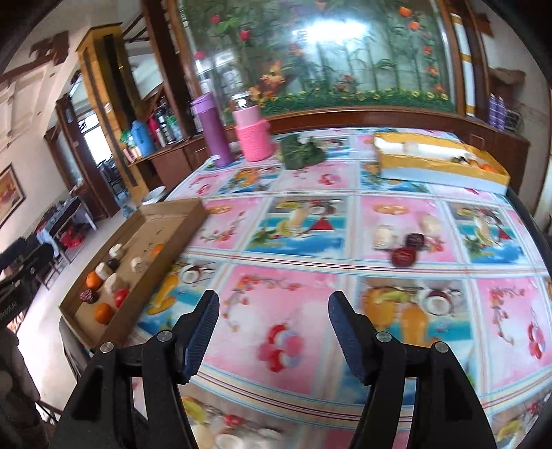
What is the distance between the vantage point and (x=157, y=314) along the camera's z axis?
0.225m

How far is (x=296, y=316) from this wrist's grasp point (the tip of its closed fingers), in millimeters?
74

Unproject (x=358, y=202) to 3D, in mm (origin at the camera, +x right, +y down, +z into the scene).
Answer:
(129, -53, 297)

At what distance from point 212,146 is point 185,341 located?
0.579 m

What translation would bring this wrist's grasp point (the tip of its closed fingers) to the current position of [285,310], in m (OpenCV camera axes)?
(0.011, 0.033, 0.068)

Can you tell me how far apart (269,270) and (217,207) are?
205 mm

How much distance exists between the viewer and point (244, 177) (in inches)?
18.67

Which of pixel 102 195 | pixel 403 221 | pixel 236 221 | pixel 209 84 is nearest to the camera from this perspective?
pixel 403 221

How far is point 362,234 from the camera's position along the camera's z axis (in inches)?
9.77

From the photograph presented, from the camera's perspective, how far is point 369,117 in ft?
3.393

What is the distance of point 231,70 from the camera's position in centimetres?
111.8

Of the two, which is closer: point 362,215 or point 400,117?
point 362,215

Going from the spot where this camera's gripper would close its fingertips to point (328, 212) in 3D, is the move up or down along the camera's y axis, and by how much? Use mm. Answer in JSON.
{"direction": "up", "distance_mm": 73}

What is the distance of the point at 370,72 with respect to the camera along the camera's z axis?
906mm

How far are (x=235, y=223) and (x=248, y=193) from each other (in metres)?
0.089

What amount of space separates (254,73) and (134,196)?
1.921 meters

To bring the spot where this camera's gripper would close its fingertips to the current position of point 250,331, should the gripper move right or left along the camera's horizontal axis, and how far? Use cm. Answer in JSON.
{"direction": "left", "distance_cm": 2.3}

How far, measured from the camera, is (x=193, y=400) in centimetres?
13.8

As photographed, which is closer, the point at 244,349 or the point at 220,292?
the point at 244,349

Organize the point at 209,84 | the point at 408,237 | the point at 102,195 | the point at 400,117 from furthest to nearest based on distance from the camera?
the point at 102,195
the point at 209,84
the point at 400,117
the point at 408,237

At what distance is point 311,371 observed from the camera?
145 mm

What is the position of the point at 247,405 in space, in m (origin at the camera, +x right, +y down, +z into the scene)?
(-0.020, 0.135, 0.131)

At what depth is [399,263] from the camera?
7.60 inches

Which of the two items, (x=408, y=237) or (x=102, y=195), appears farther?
(x=102, y=195)

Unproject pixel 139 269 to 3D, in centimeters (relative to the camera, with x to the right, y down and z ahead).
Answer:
(-20.5, 4.9, 27.9)

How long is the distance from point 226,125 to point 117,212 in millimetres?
2915

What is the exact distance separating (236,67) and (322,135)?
3.634 ft
